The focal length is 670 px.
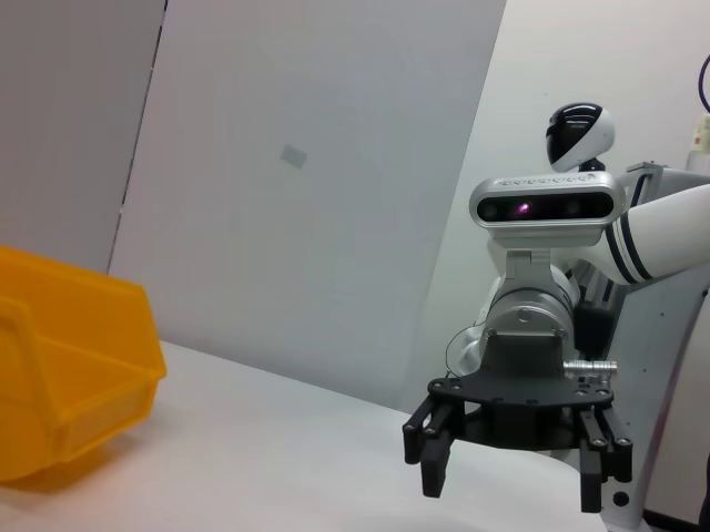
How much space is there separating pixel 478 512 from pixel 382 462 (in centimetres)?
9.7

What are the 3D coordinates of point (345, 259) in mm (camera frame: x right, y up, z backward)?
(-2, 11, -825)

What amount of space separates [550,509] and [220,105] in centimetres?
57.4

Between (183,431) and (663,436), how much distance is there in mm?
2098

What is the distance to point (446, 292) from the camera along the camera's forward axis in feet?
7.850

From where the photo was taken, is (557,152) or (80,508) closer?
(80,508)

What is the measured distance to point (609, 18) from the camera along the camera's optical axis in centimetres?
220.5

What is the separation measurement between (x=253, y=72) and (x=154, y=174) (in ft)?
0.574

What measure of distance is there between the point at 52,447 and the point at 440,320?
2058 mm

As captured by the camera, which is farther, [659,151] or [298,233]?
[659,151]

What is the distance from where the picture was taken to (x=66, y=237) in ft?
2.444

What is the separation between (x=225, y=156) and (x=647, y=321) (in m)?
1.651

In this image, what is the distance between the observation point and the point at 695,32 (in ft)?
7.262

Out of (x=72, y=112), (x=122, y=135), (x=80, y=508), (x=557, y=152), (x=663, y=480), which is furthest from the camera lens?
(x=663, y=480)

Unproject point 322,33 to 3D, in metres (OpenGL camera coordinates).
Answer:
(-0.029, 0.278, -0.800)

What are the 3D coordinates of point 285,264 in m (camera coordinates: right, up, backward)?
(-0.076, 0.006, -0.834)

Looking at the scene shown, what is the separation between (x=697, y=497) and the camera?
227.0 cm

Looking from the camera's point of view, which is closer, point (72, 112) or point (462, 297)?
point (72, 112)

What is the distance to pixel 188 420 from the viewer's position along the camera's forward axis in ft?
1.981

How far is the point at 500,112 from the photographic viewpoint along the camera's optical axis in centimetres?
226.6

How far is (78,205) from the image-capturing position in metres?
0.752

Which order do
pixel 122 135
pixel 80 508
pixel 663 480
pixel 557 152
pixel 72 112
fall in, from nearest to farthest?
1. pixel 80 508
2. pixel 72 112
3. pixel 122 135
4. pixel 557 152
5. pixel 663 480

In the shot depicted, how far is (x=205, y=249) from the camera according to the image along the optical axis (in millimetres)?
843
